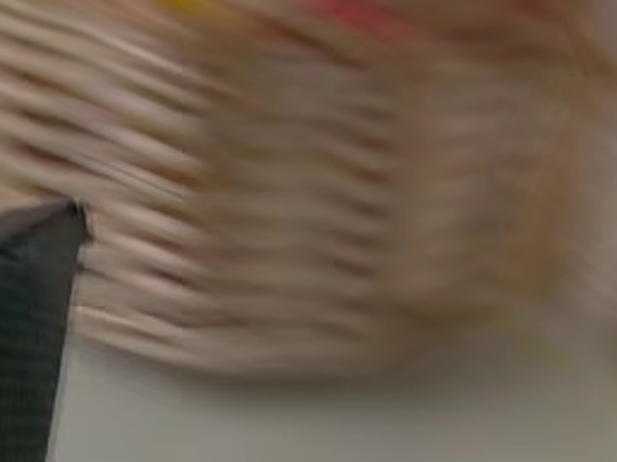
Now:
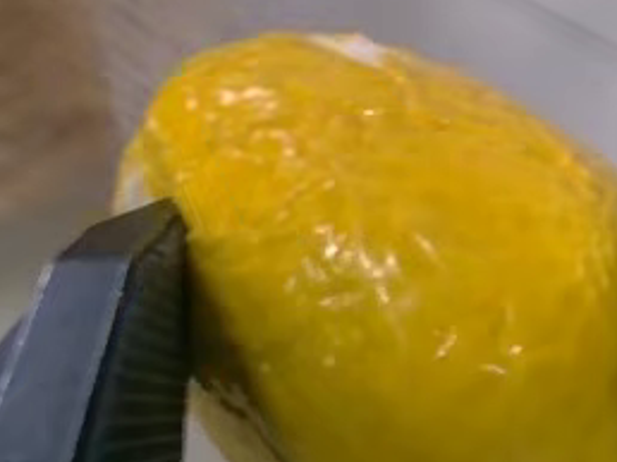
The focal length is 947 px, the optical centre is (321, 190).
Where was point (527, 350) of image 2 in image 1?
out of view
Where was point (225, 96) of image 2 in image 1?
moved
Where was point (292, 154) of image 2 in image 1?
moved
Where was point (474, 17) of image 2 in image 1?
out of view
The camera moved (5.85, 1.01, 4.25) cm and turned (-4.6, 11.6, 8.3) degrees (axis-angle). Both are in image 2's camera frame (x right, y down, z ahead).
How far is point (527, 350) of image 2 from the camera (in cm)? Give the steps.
Same point in image 1: out of view, so can't triangulate
Estimated depth ≈ 7.7 cm
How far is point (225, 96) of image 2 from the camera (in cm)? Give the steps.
Same point in image 1: it moved, so can't triangulate
Estimated depth ≈ 9.8 cm
